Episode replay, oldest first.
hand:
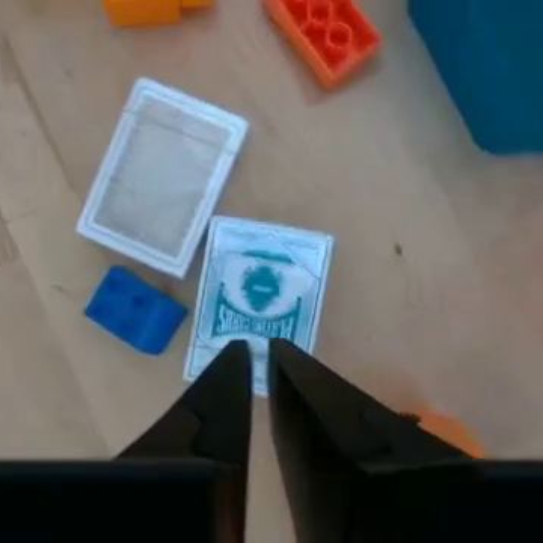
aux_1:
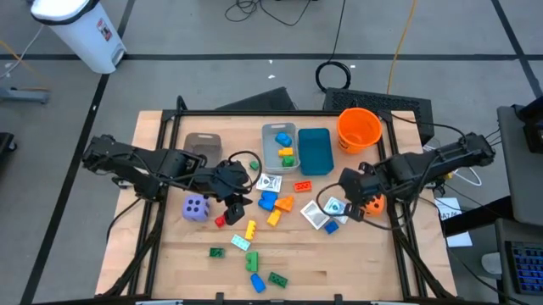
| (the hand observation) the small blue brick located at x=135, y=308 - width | 1.4in. |
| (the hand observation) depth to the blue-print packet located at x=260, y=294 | 10.1in. |
